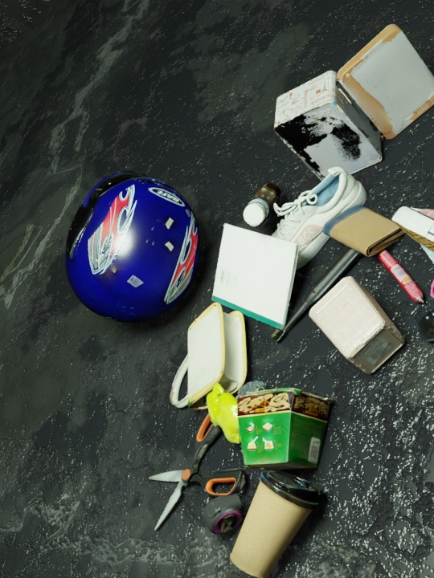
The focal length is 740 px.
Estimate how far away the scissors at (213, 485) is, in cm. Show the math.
Edges: (208, 418), (208, 530)
Actual size parallel to the image plane ≈ 18.2 cm
Size in the image = 530 − 418 = 112 px
Depth = focal length × actual size ÷ size in the image = 740 × 18.2 ÷ 112 = 120.2 cm
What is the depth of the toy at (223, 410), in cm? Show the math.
Edges: (220, 385), (226, 439)
Actual size parallel to the image plane ≈ 8.6 cm
Size in the image = √((226 − 220)² + (439 − 385)²) = 54 px
Depth = focal length × actual size ÷ size in the image = 740 × 8.6 ÷ 54 = 117.9 cm
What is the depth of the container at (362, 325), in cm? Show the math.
Edges: (328, 291), (388, 359)
Actual size parallel to the image plane ≈ 13.7 cm
Size in the image = √((388 − 328)² + (359 − 291)²) = 91 px
Depth = focal length × actual size ÷ size in the image = 740 × 13.7 ÷ 91 = 111.4 cm
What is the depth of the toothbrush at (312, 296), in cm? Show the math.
Edges: (356, 251), (273, 340)
Actual size parallel to the image plane ≈ 20.5 cm
Size in the image = √((356 − 273)² + (340 − 251)²) = 122 px
Depth = focal length × actual size ÷ size in the image = 740 × 20.5 ÷ 122 = 124.3 cm
